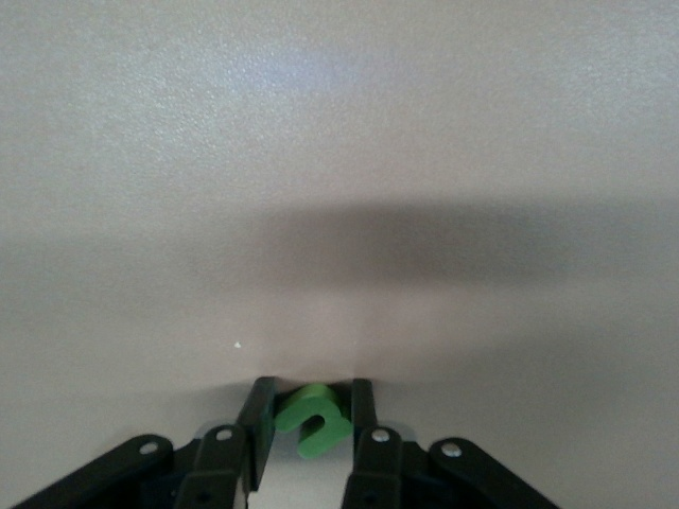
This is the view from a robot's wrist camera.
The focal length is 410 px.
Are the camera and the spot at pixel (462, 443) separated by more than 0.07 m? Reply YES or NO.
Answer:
YES.
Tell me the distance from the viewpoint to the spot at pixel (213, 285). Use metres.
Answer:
0.151 m.
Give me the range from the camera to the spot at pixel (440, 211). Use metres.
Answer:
0.144 m.
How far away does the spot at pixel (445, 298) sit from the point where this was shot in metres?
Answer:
0.150 m.
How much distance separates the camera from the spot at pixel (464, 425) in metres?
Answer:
0.160 m.
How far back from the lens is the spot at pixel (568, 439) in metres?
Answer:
0.160 m.
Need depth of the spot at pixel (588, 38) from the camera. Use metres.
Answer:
0.132 m.
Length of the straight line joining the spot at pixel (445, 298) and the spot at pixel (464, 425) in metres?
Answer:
0.053 m.
